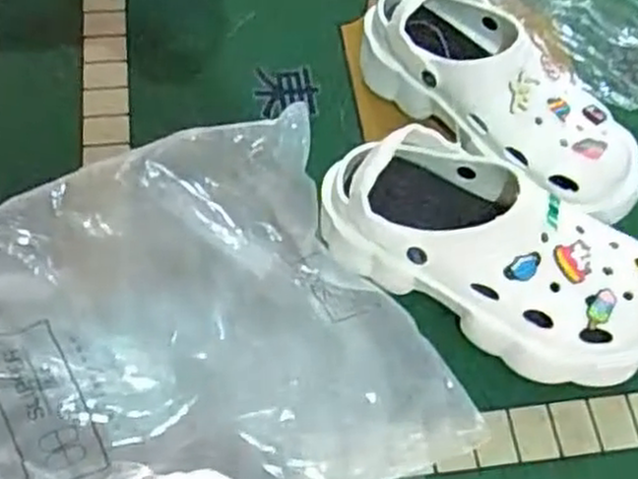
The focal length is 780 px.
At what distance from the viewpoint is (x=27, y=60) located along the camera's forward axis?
689 millimetres

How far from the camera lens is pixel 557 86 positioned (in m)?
0.626

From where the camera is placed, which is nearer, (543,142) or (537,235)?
(537,235)

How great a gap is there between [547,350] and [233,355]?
0.220 metres

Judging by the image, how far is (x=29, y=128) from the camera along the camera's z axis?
66.1 cm

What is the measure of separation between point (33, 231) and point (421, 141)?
291 mm

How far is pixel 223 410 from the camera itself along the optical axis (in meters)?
0.530

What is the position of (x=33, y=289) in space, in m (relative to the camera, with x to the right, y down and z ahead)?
(-0.207, 0.036, 0.561)

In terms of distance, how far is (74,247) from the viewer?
1.851ft

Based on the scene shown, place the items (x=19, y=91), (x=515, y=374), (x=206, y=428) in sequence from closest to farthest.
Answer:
1. (x=206, y=428)
2. (x=515, y=374)
3. (x=19, y=91)

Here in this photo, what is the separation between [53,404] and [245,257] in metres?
0.166

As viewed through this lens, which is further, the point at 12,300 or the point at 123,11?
the point at 123,11

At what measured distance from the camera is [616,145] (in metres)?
0.605

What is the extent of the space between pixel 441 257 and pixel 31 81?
1.289 ft

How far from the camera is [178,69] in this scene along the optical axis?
2.299ft

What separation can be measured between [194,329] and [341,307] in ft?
0.345

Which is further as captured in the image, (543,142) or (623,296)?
(543,142)

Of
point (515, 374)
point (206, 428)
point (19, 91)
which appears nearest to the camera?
point (206, 428)

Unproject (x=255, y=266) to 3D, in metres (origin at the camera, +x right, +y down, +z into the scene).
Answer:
(-0.047, 0.020, 0.571)

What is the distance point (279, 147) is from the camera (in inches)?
23.95

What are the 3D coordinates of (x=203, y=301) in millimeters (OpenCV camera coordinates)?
(-84, 44, 562)

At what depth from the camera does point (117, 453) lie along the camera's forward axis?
511 millimetres

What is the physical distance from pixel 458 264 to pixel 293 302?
11.8cm
